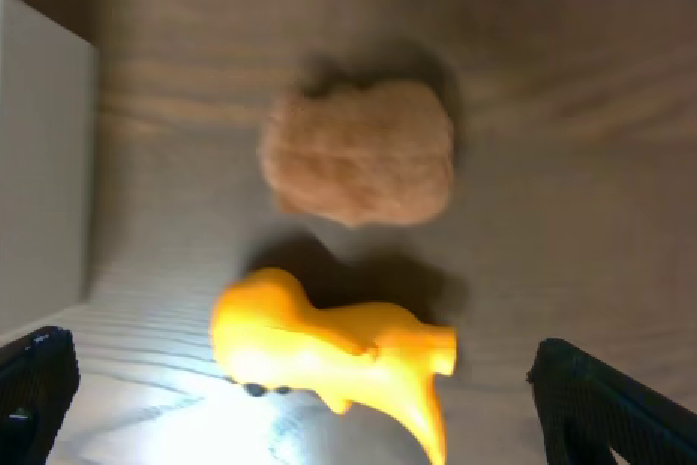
Does the direction the gripper faces take it within 5 cm of the yellow toy? (yes/no) no
Report the depth value at the yellow toy. [cm] Leave out the unit. 25.3
